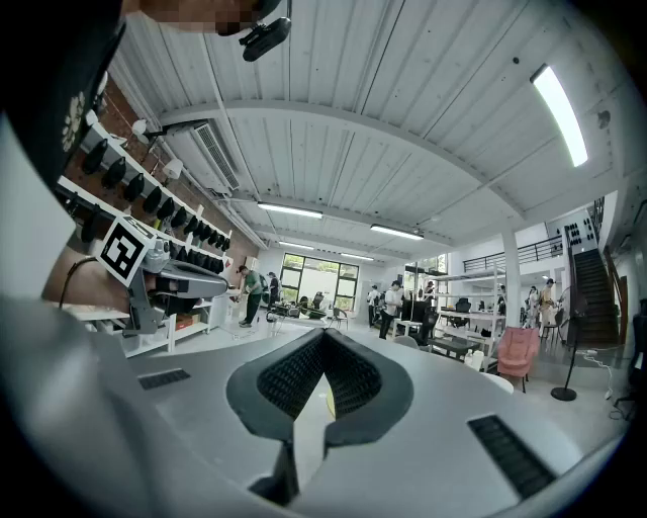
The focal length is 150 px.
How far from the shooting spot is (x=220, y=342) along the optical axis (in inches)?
84.73

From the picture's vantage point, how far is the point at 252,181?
2.44 m

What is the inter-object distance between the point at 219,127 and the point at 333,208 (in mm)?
2371

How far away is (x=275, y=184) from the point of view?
2.65 meters

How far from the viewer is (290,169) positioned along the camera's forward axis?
2206 millimetres

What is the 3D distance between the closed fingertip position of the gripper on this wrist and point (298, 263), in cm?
536.5

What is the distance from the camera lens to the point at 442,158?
124.5 cm

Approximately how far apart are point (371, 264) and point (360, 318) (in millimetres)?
1973

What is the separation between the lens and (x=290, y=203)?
3.03 meters

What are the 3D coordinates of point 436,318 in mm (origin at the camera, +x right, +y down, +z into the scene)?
(2354, 1367, 2676)

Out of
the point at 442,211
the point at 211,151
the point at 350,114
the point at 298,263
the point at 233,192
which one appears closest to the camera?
the point at 350,114

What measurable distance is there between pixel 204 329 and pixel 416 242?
215.51 inches

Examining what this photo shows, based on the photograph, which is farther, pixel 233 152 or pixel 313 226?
pixel 313 226

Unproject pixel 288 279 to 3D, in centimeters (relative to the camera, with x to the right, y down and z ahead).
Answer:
(-125.7, 91.8, 522.3)

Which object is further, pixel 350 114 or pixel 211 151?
pixel 211 151

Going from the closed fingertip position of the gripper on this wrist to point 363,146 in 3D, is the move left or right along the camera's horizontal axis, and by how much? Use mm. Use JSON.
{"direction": "right", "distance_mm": 475}

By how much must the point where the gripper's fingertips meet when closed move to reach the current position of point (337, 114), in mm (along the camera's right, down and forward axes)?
(125, -1359, 1044)

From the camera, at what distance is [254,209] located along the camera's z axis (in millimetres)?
3781

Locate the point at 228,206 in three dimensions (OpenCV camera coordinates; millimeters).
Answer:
(-2032, -989, 2879)

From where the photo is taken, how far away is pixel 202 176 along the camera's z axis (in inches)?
76.93

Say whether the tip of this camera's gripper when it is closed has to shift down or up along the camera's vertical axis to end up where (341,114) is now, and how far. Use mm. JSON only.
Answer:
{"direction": "up", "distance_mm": 1370}

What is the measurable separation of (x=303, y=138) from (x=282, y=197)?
1.57m

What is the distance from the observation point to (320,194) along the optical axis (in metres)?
2.77

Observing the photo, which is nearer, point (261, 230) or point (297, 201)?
point (297, 201)

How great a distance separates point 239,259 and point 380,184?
4644 millimetres

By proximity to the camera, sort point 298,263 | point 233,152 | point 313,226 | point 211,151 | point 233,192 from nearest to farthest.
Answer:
point 211,151 < point 233,152 < point 233,192 < point 313,226 < point 298,263

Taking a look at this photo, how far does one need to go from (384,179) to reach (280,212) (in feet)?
8.66
